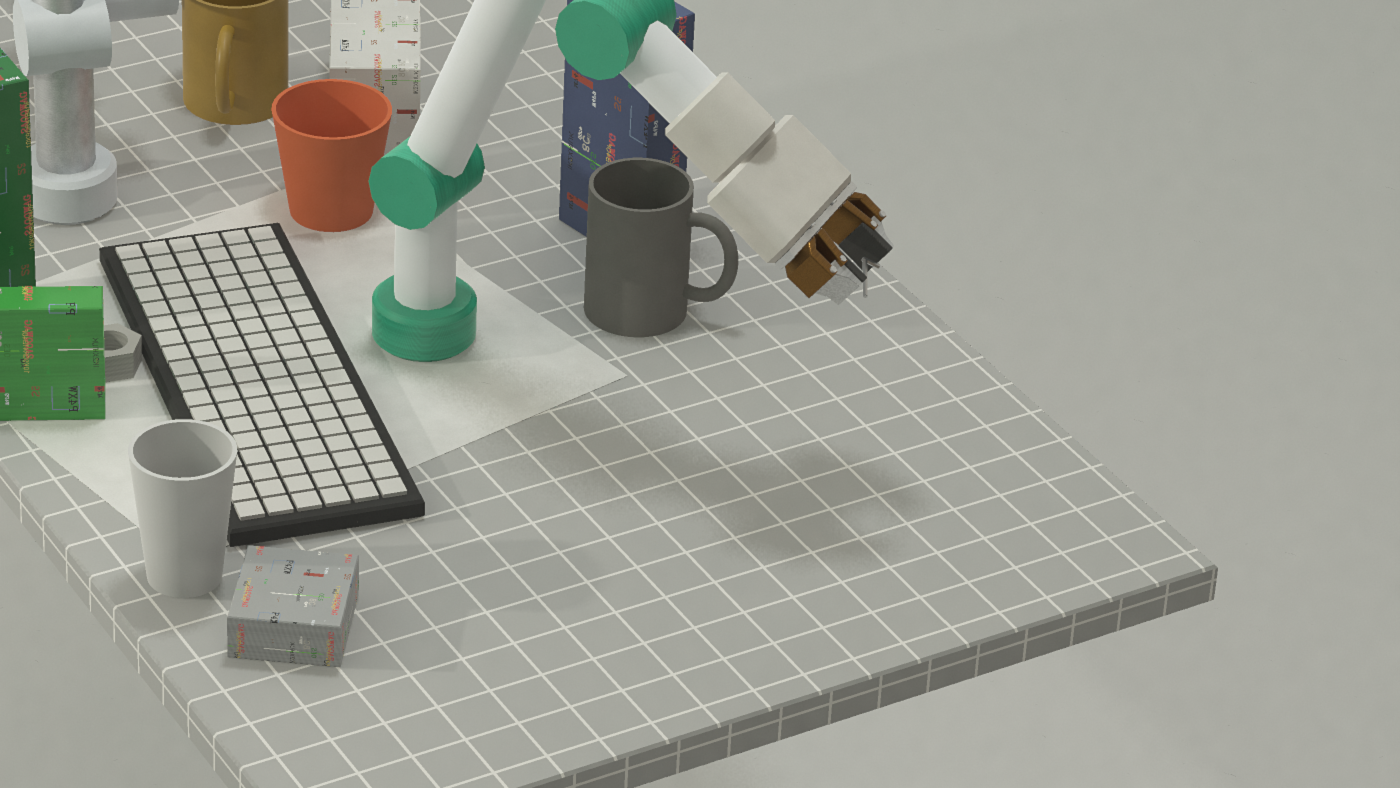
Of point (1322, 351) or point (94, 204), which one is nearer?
point (94, 204)

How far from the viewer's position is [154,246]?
3.268 meters

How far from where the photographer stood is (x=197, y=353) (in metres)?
3.158

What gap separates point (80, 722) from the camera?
13.028 feet

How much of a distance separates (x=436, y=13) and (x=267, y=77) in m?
0.211

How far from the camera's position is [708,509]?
3.065 m

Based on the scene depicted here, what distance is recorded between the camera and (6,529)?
4.200 metres

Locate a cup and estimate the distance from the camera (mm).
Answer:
(330, 150), 3278 mm

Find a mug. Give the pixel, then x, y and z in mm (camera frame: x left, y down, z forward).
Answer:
(234, 58), at (339, -245, 3416)

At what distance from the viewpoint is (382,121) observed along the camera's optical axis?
3.325 metres

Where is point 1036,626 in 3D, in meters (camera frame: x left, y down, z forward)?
(-0.214, 0.148, 2.978)

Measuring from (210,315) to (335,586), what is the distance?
345 mm

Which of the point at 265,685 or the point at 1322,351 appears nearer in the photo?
the point at 265,685

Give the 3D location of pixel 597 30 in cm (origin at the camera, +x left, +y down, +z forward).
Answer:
(6.5, -22.9, 295.4)

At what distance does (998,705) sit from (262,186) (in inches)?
38.63

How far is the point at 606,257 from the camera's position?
320.6cm

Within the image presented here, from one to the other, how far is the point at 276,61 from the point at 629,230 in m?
0.386

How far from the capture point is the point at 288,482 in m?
3.036

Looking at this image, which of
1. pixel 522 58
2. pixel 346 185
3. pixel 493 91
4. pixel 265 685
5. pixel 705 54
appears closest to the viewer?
pixel 265 685
